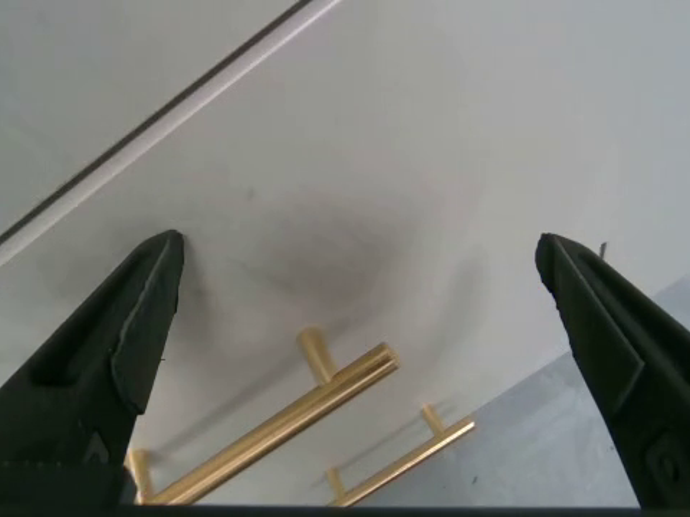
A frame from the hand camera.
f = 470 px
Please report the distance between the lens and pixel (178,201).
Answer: Close to 13.5 centimetres.
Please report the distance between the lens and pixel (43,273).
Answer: Close to 13.1 centimetres.
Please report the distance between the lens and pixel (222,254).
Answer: Close to 15.4 centimetres.
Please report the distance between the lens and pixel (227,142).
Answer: Close to 12.8 centimetres.
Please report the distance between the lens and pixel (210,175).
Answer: Close to 13.3 centimetres.
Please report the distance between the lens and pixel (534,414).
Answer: Close to 55.9 centimetres.
